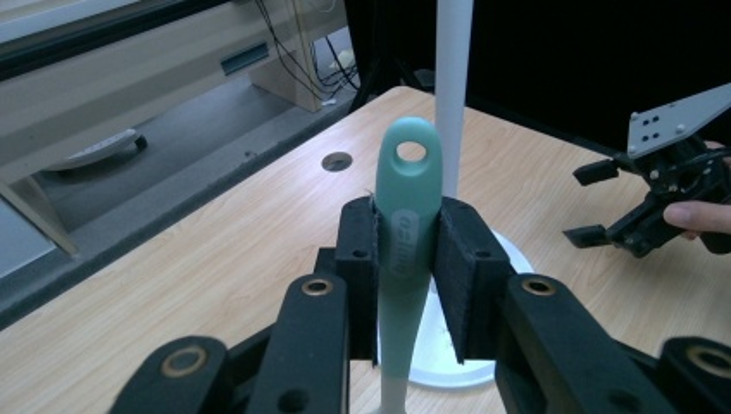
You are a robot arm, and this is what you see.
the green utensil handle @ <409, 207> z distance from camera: 4in
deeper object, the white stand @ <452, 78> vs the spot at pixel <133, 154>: the spot at pixel <133, 154>
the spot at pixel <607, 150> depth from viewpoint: 55in
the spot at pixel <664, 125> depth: 13in
